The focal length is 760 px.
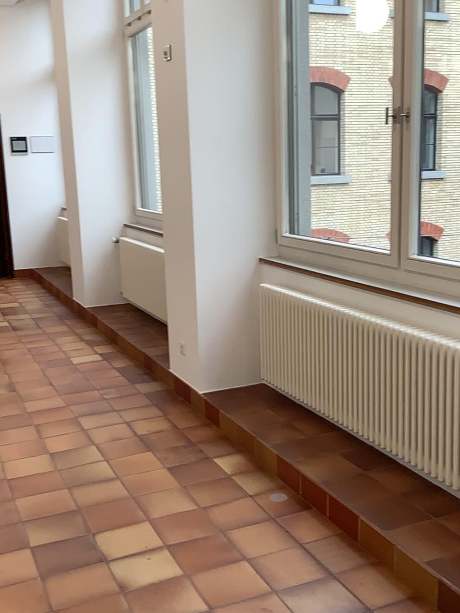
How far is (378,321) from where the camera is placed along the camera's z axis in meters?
3.41

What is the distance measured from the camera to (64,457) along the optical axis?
13.3 feet

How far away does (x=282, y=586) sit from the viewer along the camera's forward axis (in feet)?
9.16

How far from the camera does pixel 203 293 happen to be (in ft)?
15.5

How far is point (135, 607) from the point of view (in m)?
2.69

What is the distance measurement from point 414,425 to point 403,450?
6.9 inches

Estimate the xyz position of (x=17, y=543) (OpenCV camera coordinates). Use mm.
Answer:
(-871, 973, 3179)

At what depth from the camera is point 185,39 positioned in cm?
447

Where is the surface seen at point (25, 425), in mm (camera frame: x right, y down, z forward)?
(-1207, 700, 4542)

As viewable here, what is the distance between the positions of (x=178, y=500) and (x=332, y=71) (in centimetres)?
278

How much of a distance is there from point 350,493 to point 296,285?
137cm

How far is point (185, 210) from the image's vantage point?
475 cm

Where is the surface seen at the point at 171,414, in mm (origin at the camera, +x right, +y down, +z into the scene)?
(-354, 656, 4640)

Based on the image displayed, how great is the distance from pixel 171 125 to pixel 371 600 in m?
3.15

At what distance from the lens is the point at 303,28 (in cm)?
464

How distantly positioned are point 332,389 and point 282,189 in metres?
1.37

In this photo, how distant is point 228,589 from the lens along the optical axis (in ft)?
9.12
